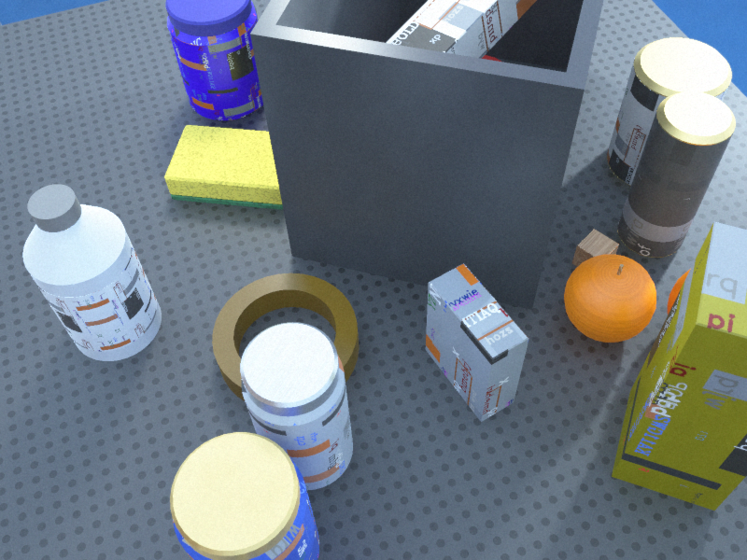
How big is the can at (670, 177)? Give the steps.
Physical size ≈ 13.6 cm
Opposite edges: (638, 253), (706, 94)
Size in pixels = √((706 − 638)² + (253 − 94)²) = 173 px
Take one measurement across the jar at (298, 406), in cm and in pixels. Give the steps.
Physical size ≈ 5.8 cm
Opposite edges: (252, 422), (346, 390)
Size in pixels = √((346 − 252)² + (422 − 390)²) = 99 px
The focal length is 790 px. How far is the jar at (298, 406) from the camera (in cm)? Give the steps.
Depth = focal length × physical size ÷ size in pixels = 790 × 5.8 ÷ 99 = 46.3 cm
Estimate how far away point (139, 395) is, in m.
0.58
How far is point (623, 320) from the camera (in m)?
0.55
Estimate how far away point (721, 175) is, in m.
0.69
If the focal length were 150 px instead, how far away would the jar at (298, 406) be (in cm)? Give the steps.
Depth = focal length × physical size ÷ size in pixels = 150 × 5.8 ÷ 99 = 8.8 cm
